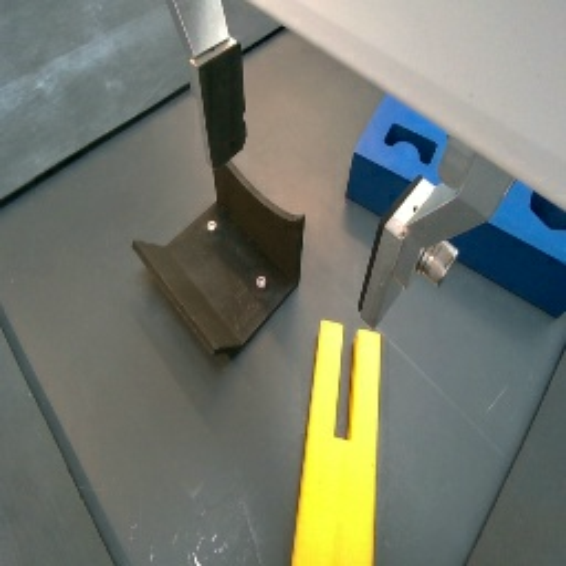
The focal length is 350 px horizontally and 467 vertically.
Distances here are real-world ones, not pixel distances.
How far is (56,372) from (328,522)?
24.9 cm

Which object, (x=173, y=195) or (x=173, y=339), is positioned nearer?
(x=173, y=339)

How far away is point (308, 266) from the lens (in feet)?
1.164

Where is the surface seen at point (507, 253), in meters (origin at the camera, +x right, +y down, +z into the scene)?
(0.218, -0.021, 0.323)

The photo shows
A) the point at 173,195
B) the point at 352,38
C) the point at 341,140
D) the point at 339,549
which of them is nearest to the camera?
the point at 352,38

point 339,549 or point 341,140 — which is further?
point 341,140

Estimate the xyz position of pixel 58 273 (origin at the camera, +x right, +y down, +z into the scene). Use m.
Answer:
(-0.223, -0.008, 0.349)

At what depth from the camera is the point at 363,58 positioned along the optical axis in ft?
0.233

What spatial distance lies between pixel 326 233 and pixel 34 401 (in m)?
0.293

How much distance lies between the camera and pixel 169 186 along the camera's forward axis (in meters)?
0.403

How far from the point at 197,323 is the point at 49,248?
200 mm

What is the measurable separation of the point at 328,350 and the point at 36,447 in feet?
0.763

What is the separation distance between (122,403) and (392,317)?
0.822ft

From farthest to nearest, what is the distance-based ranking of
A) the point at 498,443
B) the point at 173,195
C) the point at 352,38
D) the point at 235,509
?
1. the point at 173,195
2. the point at 498,443
3. the point at 235,509
4. the point at 352,38

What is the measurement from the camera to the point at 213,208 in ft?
1.237

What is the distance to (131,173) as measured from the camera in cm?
41.2

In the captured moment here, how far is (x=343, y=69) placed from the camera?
512mm

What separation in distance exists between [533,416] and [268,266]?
25.2cm

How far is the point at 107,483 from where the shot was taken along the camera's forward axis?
0.869ft

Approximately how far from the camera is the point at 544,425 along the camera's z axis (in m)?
0.270

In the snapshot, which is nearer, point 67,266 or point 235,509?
point 235,509

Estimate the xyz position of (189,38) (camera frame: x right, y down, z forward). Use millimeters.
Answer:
(-34, -72, 135)

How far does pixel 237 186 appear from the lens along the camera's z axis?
33.3 centimetres
